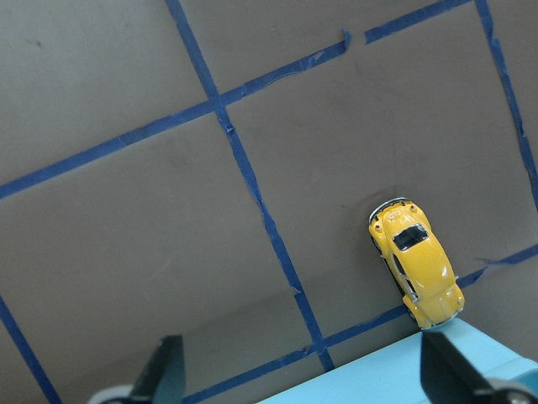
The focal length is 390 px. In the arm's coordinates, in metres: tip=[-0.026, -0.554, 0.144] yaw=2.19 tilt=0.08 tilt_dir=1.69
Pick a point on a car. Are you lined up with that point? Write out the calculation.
Car: pixel (409, 248)
Spot straight below the gripper: (273, 250)
Error right in the image: about 0.098 m
Error up in the image: about 0.006 m
Image right, in the arm's axes = (cos(yaw), sin(yaw)) = (cos(2.19), sin(2.19)) = (-0.580, 0.814)
Image up, in the arm's axes = (-sin(yaw), cos(yaw)) = (-0.814, -0.580)
Move = error right * image right + error up * image up = 0.098 * (-0.580, 0.814) + 0.006 * (-0.814, -0.580) = (-0.062, 0.076) m
Target = tip + move = (-0.026, -0.554) + (-0.062, 0.076) = (-0.088, -0.478) m
Distance to move = sqrt((-0.062)^2 + 0.076^2) = 0.098 m
Lined up (within 0.02 m)? 0.098 >= 0.02, so no
